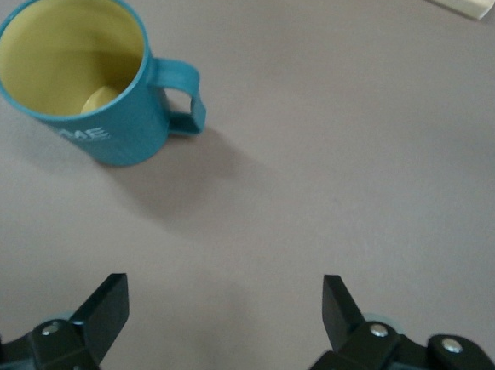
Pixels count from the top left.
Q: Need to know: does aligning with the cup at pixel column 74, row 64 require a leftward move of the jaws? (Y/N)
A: Y
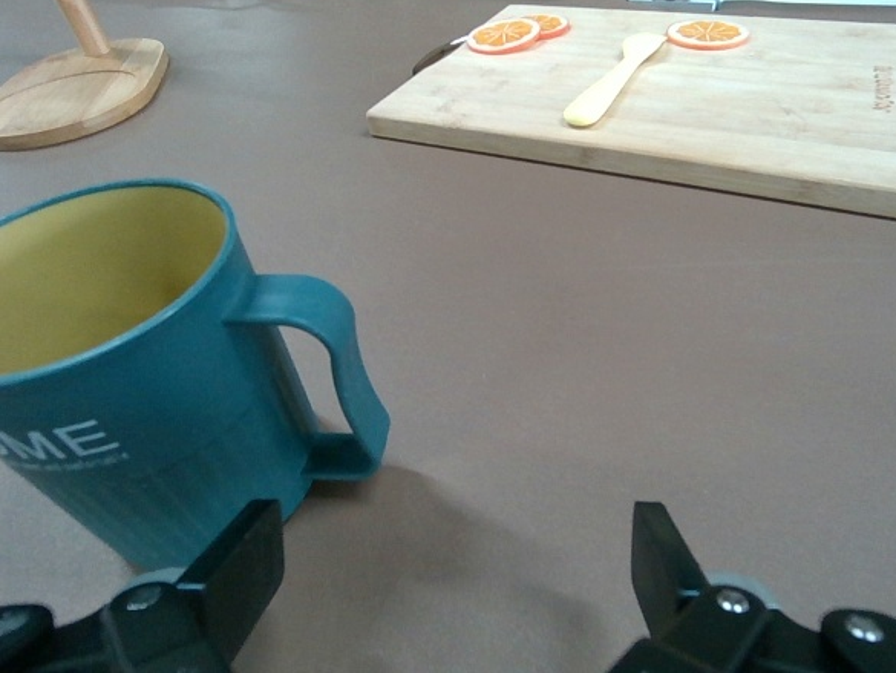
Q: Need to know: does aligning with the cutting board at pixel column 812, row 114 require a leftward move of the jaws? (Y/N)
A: N
